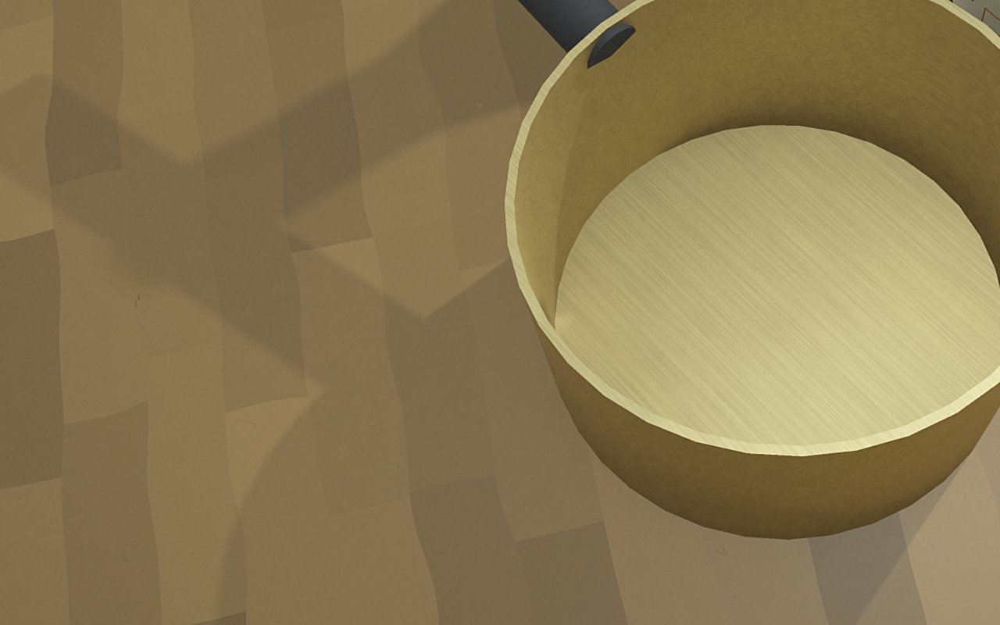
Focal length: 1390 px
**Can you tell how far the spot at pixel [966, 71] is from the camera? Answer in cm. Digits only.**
45.3

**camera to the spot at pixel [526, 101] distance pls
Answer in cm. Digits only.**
56.1

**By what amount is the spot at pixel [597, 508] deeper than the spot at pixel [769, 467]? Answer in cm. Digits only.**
8.8

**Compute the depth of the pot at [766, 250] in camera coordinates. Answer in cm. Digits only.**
51.3

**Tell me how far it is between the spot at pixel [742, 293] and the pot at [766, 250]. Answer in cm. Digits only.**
2.0

